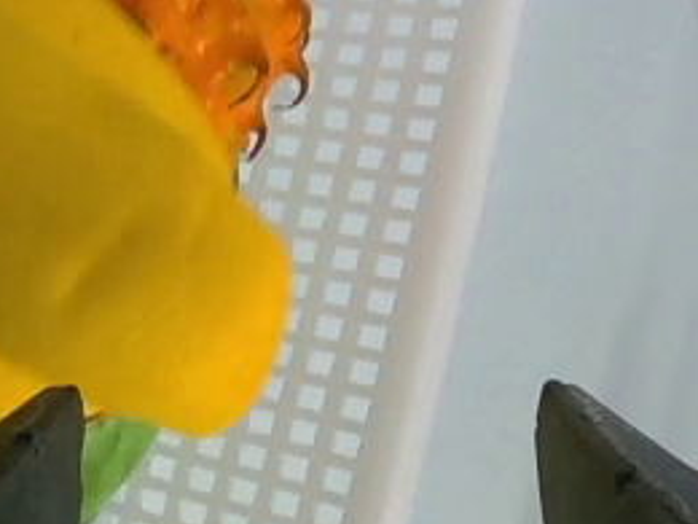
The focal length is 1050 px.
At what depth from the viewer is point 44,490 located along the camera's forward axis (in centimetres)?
12.4

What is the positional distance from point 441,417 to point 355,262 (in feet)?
0.705

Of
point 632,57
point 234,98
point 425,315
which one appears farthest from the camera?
point 632,57

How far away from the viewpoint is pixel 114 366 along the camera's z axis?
0.186m

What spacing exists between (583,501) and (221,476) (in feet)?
0.685

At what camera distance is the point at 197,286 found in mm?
188

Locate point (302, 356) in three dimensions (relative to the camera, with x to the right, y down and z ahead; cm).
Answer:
(-1.5, 2.8, 31.6)

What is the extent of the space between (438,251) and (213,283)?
129mm

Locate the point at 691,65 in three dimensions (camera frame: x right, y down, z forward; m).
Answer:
(0.225, -0.131, 0.700)

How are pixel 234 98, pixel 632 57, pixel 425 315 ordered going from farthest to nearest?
pixel 632 57, pixel 425 315, pixel 234 98

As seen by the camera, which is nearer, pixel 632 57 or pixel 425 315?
pixel 425 315

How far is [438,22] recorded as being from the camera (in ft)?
1.046

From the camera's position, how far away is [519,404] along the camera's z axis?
577 millimetres

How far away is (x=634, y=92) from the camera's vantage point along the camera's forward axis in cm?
63.8

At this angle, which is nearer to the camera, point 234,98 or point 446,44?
point 234,98

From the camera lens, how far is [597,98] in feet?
1.965

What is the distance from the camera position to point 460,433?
530 mm

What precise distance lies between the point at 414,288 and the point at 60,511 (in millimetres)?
187

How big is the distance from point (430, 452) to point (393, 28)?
0.250 m

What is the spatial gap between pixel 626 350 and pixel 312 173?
0.417 meters

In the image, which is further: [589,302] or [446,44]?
[589,302]

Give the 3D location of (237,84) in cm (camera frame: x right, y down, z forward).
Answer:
(-2.4, -3.8, 22.1)

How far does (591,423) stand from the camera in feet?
0.410
